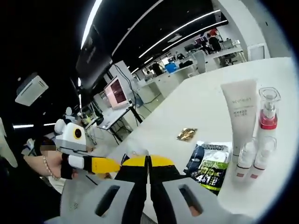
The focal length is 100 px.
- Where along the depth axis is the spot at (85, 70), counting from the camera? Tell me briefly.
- Roughly 0.69m.
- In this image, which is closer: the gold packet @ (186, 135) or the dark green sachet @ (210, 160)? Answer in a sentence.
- It's the dark green sachet.
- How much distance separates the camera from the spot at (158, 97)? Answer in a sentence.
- The spot at (158, 97) sits about 3.95m away.
